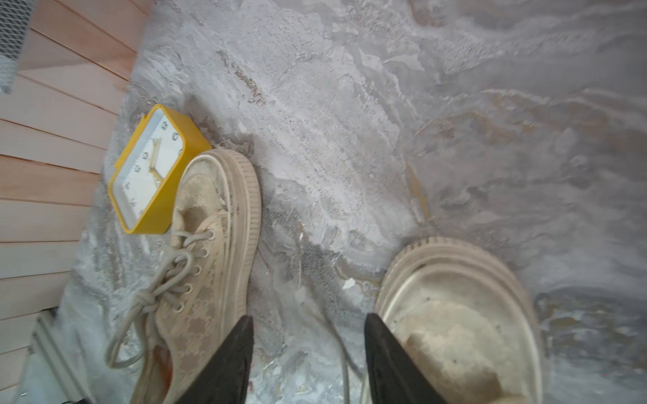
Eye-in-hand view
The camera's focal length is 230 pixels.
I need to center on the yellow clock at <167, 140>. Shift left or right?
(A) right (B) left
B
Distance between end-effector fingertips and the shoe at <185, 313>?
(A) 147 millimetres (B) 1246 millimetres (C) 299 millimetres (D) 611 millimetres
A
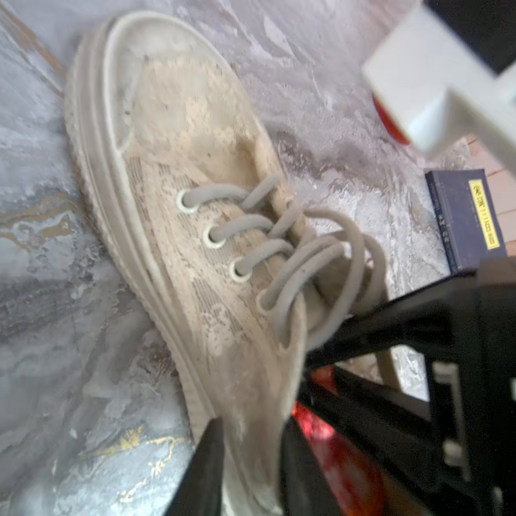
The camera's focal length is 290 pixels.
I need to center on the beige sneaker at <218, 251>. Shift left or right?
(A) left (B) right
A
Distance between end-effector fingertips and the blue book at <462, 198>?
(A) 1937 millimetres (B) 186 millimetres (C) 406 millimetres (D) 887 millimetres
C
